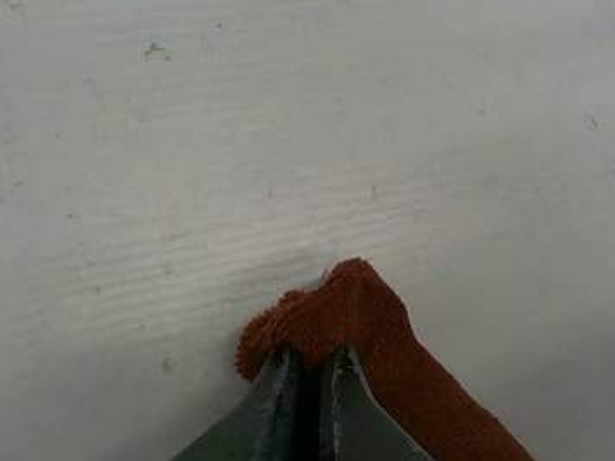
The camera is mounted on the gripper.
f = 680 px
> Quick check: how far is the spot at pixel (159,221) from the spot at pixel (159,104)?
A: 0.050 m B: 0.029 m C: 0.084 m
B: 0.029 m
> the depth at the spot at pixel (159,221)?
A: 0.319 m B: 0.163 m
B: 0.163 m
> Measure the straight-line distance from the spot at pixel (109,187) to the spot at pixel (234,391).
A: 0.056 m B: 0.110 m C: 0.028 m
A: 0.056 m
